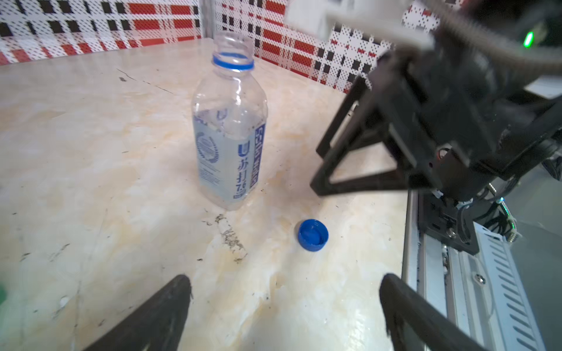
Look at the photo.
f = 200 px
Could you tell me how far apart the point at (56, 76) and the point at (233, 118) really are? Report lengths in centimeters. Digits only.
44.3

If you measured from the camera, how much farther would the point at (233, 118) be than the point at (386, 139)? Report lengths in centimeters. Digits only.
3.6

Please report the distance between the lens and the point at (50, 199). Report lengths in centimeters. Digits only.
20.1

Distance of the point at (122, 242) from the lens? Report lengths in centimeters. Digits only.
18.4

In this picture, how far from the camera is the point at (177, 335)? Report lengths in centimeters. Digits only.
8.1

